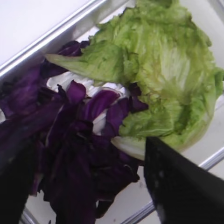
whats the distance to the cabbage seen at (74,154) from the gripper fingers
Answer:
2.1 inches
